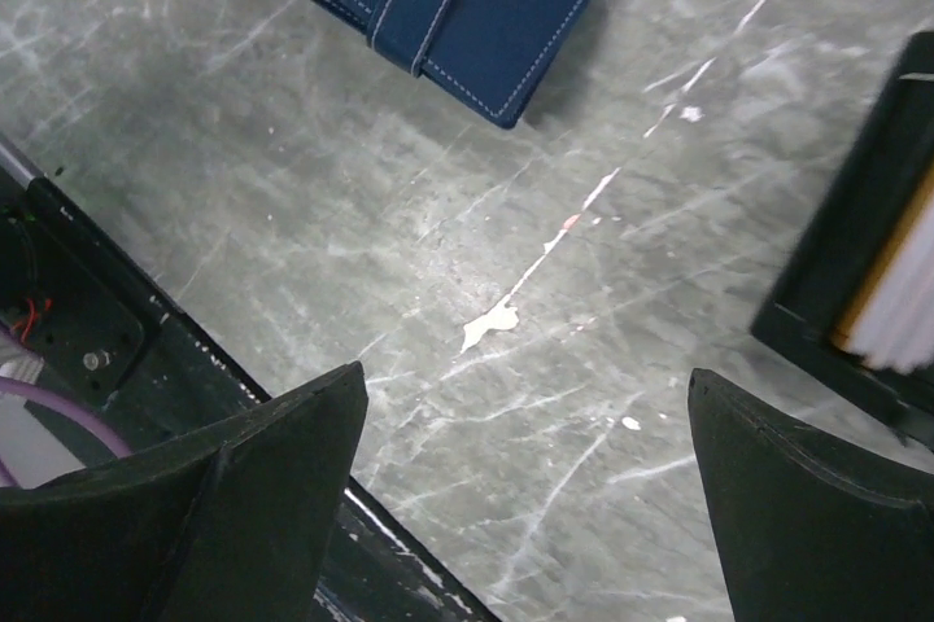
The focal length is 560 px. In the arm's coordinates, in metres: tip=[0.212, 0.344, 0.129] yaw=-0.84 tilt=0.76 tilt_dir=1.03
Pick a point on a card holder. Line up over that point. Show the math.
Card holder: pixel (478, 39)
Spot straight below the gripper: (602, 312)
Offset right in the picture ≈ -0.041 m
Offset up in the picture ≈ 0.111 m
Picture right, in the arm's axes = (cos(yaw), sin(yaw)) = (cos(-0.84), sin(-0.84)) = (0.667, -0.745)
Picture up, in the arm's axes = (-sin(yaw), cos(yaw)) = (0.745, 0.667)
Move = offset right * picture right + offset up * picture up = -0.041 * (0.667, -0.745) + 0.111 * (0.745, 0.667) = (0.055, 0.105) m
Target = tip + move = (0.212, 0.344) + (0.055, 0.105) = (0.267, 0.449) m
Distance to move = sqrt(0.055^2 + 0.105^2) = 0.119 m
Already lined up (within 0.02 m)? 0.119 >= 0.02, so no
